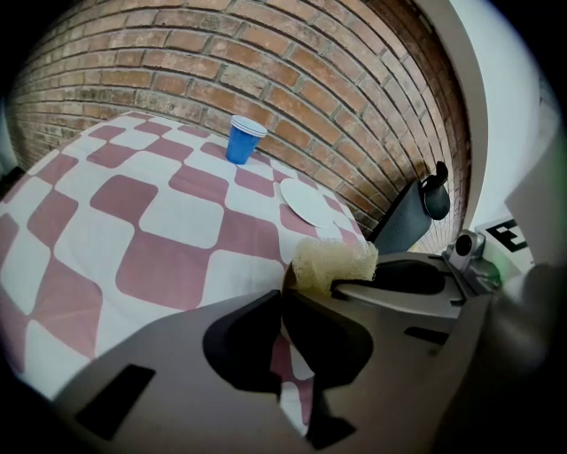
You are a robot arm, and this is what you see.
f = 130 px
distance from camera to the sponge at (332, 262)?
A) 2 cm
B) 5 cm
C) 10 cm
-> C
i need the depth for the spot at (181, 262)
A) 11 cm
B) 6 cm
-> A
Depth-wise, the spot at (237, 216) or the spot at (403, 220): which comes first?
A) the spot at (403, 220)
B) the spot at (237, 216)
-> B
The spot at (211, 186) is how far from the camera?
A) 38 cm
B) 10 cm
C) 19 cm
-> C
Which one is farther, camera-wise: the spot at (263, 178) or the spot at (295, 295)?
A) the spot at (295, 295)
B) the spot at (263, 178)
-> B
